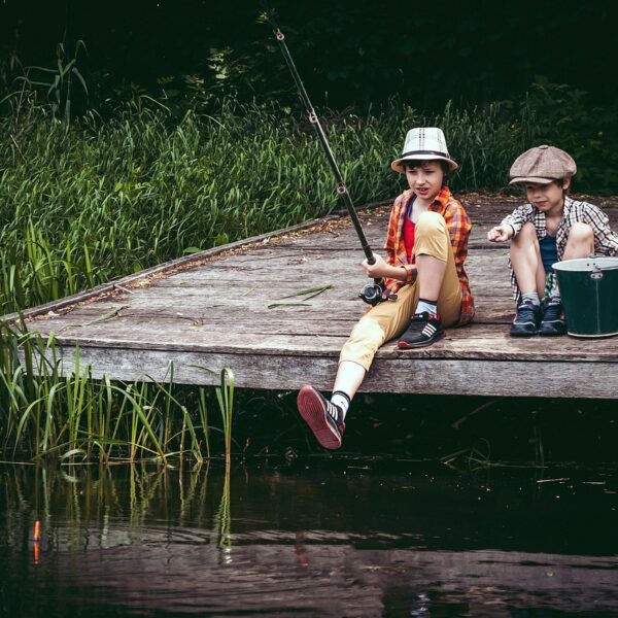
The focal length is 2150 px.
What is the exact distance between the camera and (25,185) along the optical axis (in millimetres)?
12900

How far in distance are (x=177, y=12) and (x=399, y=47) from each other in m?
2.55

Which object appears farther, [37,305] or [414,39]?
[414,39]

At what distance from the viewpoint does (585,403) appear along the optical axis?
29.3ft

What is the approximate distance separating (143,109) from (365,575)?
11.7 meters

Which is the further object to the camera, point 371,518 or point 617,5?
point 617,5

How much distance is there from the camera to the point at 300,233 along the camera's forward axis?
13136 mm

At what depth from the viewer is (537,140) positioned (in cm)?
1711

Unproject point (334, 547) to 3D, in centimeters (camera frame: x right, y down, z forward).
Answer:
(7, 70, 630)

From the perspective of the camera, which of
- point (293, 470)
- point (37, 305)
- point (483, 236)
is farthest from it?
point (483, 236)

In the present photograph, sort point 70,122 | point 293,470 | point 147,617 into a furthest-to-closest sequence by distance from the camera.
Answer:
point 70,122
point 293,470
point 147,617

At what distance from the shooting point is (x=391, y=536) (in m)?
6.49

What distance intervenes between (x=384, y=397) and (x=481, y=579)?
352 centimetres

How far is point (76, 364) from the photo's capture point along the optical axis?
808 cm

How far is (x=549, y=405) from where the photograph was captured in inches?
351

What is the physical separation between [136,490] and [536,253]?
184 cm

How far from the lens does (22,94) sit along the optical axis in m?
16.1

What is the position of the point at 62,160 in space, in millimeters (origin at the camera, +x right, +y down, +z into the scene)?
(-1623, -979, 14125)

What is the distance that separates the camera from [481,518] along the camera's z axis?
22.4 ft

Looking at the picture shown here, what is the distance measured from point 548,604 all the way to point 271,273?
557 centimetres

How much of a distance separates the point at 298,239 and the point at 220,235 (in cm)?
46

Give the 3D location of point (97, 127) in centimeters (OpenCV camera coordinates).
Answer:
(-178, -153, 1804)

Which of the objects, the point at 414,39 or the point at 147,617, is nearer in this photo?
the point at 147,617
